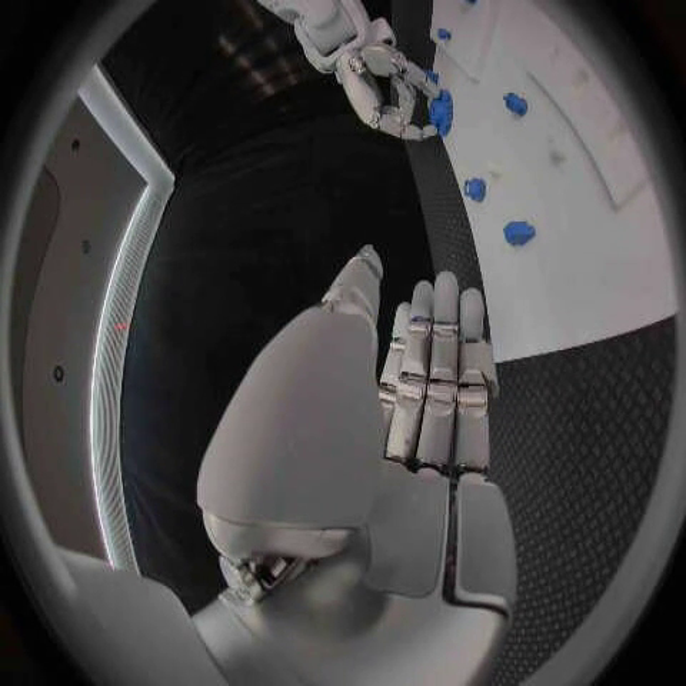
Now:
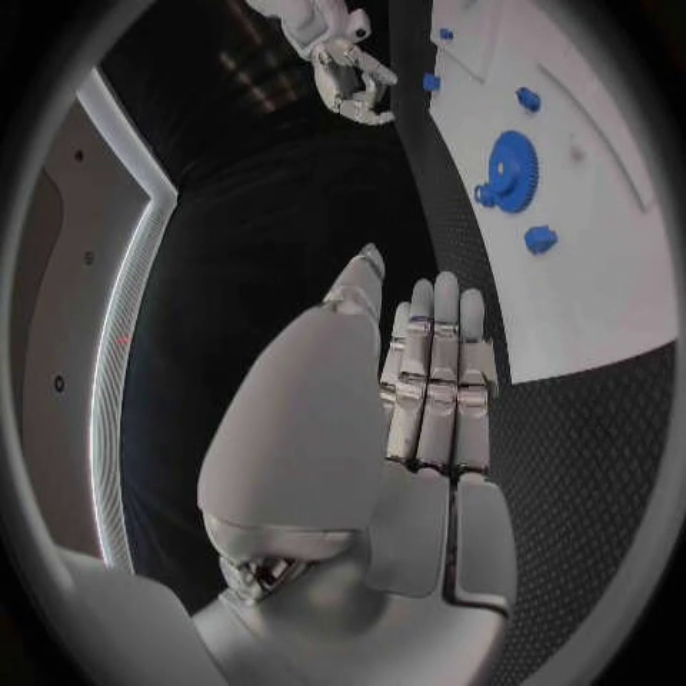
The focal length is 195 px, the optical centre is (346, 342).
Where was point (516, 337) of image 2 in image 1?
[499, 322]
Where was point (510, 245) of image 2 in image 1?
[495, 236]
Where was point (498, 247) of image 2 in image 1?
[484, 239]
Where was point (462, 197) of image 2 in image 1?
[454, 190]
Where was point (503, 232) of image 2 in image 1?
[489, 224]
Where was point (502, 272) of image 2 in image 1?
[487, 261]
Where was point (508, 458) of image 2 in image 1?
[491, 436]
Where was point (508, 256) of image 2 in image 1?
[493, 247]
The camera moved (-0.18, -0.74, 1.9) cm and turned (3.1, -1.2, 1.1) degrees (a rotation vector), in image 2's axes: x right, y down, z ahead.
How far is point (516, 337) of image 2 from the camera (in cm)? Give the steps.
In image 1: (499, 322)
Lens distortion: too large to triangulate
Depth ≈ 14.9 cm
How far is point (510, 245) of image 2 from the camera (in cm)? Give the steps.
In image 1: (495, 236)
Lens distortion: too large to triangulate
Depth ≈ 14.1 cm
